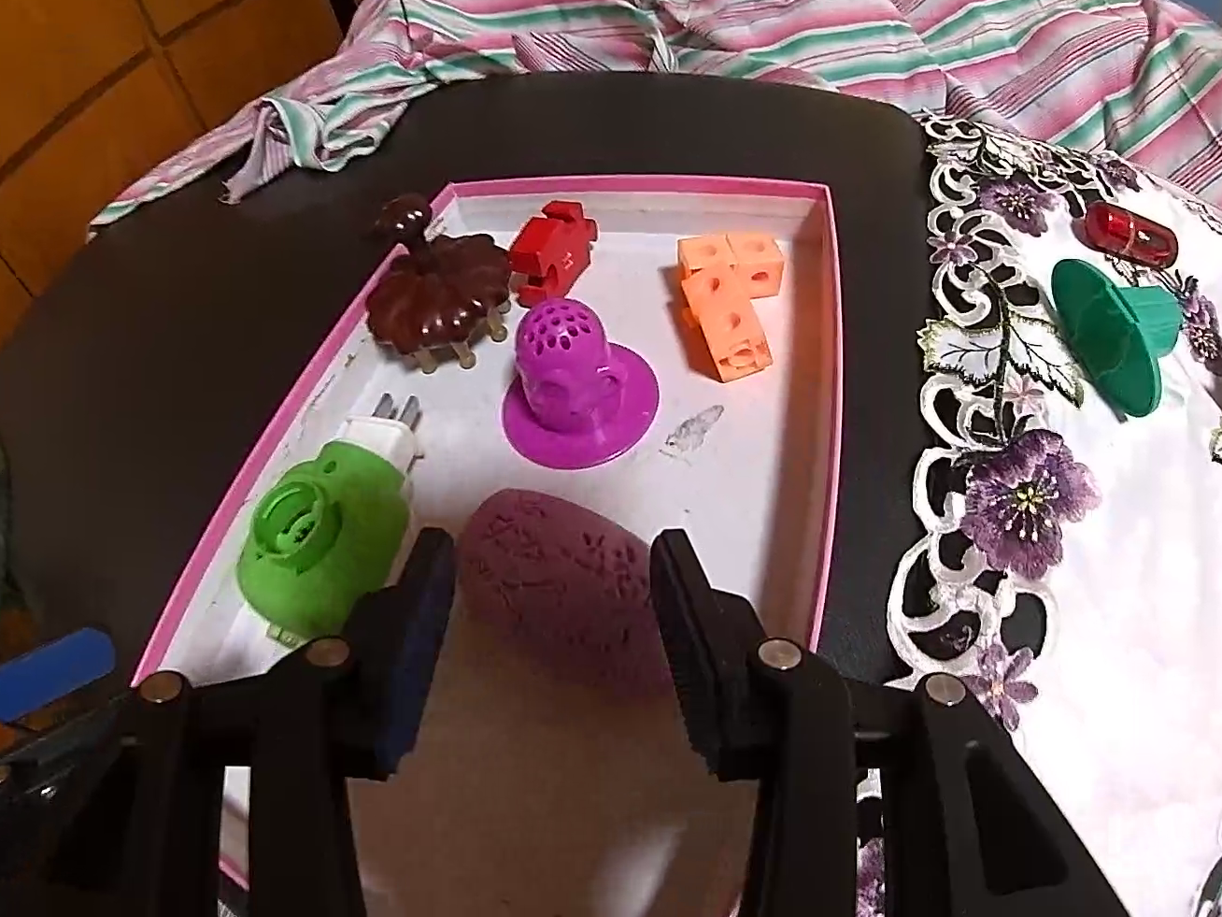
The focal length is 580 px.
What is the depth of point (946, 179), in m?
0.248
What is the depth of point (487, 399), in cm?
22.1
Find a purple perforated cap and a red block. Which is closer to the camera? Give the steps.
Purple perforated cap: pixel (578, 394), depth ≈ 18.2 cm
Red block: pixel (555, 254), depth ≈ 23.3 cm
Comparison: 18.2 < 23.3
Closer to the camera: purple perforated cap
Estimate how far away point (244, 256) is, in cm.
36.8
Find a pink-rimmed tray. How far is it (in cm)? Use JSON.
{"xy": [630, 186], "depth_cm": 24.8}
